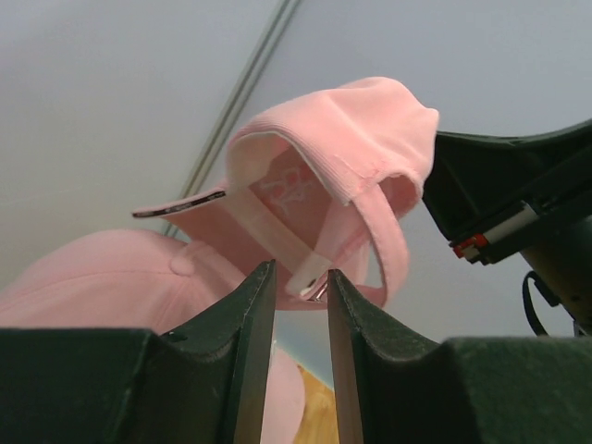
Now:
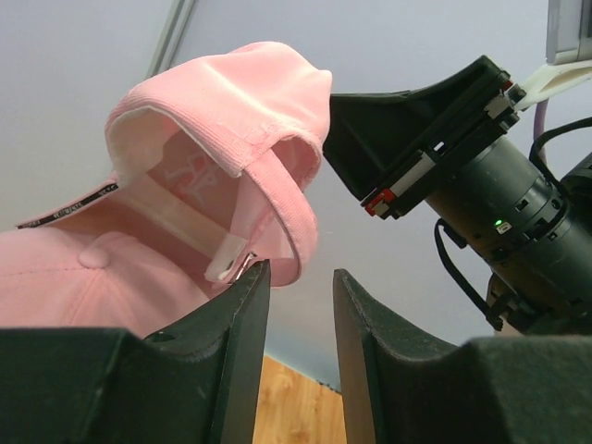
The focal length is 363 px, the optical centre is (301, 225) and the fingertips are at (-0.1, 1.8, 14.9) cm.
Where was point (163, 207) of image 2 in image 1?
[253, 215]
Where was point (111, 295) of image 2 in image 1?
[194, 303]
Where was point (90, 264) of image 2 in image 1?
[179, 270]
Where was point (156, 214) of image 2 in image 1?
[246, 220]
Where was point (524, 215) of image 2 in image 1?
out of view
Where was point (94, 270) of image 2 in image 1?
[182, 277]
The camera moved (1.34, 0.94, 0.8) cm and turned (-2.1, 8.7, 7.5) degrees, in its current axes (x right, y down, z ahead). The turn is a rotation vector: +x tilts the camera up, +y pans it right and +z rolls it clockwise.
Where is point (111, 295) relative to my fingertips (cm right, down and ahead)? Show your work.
In image 1: (194, 303)
Lens distortion: small
Without the rotation = (194, 303) rotated by (2.1, -8.7, -7.5) degrees = (143, 311)
Disparity in x = 143 - 111 = 32 px
Pixels from centre = 143 - 301 = -158 px
Depth = (focal length × move right - pixels from centre × move ahead) / disparity = (363 × 1.34 - (-158) × 0.8) / 32 = (486.42 - (-126.4)) / 32 = 612.82 / 32 = 19.2 cm
Right of the camera = (x - centre x) × depth / focal length = (111 - 301) × 19.2 / 363 = -10.0 cm
Down from the camera = (y - centre y) × depth / focal length = (295 - 225) × 19.2 / 363 = 3.7 cm
From the fingertips = (right, down, depth) - fingertips = (-10.0, 3.7, 19.2) - (-0.1, 1.8, 14.9) = (-9.9, 1.9, 4.3) cm
Between the fingers? no
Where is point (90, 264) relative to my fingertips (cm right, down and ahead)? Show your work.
In image 1: (179, 270)
Lens distortion: small, but there's too little parallax to triangulate reliably
Depth ≈ 18.6 cm
Right of the camera ≈ -11.0 cm
Down from the camera ≈ 2.0 cm
From the fingertips = (right, down, depth) - fingertips = (-11.0, 2.0, 18.6) - (-0.1, 1.8, 14.9) = (-10.9, 0.2, 3.7) cm
Between the fingers? no
